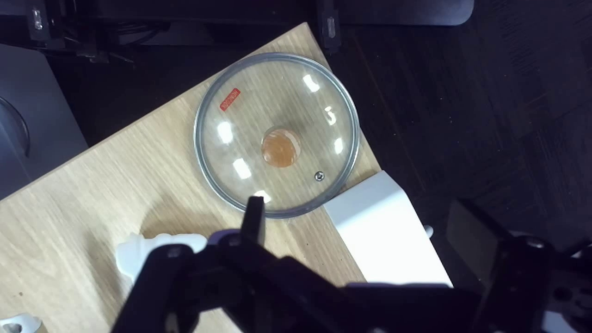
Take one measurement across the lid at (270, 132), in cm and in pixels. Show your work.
True size ≈ 17.7 cm
Edges: (197, 113), (355, 156)
Apparent size = √((355 - 197)² + (156 - 113)²) = 164 px
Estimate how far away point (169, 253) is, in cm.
10.5
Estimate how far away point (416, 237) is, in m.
0.355
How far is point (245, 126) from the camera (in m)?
0.364
